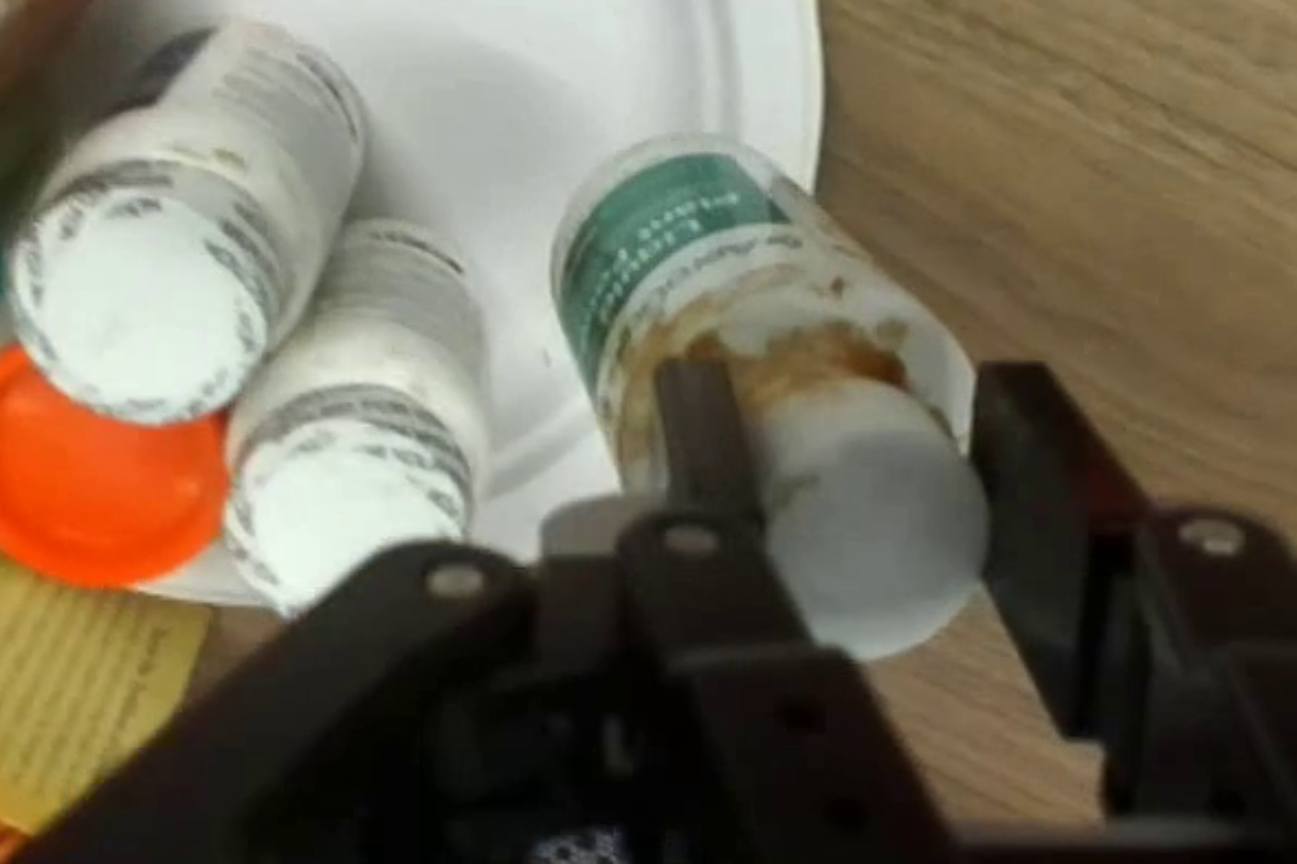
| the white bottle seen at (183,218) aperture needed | 4 cm |
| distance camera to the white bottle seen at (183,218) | 24 cm |
